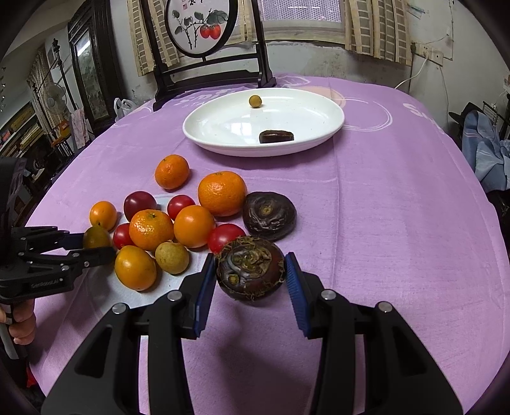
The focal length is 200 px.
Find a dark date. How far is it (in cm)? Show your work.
Location: (276, 136)
Edges: (258, 137), (293, 134)
Apparent size = sqrt((293 - 258)^2 + (137 - 134)^2) = 35 px
Actual size ≈ 4.1 cm
Depth = focal length * actual size / apparent size = 200 * 4.1 / 35 = 23.4 cm
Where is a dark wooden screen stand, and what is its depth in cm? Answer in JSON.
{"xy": [204, 77], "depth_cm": 46.5}
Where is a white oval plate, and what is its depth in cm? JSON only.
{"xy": [319, 112], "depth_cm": 30.0}
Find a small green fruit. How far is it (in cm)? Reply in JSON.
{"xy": [255, 101], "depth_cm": 33.6}
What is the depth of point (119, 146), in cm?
35.3
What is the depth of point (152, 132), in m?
0.357
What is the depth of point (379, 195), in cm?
17.3
